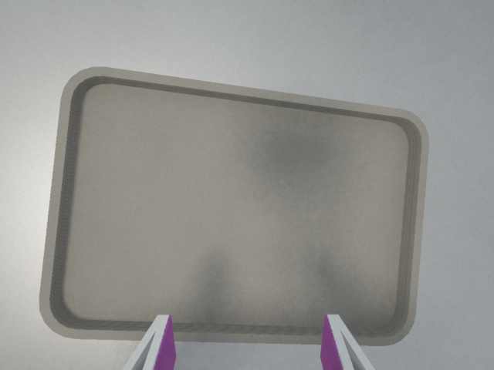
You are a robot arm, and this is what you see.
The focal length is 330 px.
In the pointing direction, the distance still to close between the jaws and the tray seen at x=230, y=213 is 9cm.
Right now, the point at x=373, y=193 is 13cm from the gripper tips.
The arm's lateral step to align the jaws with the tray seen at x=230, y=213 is 1cm to the left.
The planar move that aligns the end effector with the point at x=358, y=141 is 6cm to the right and 3cm up.
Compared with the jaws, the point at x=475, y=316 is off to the right.
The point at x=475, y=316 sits 21cm from the camera.
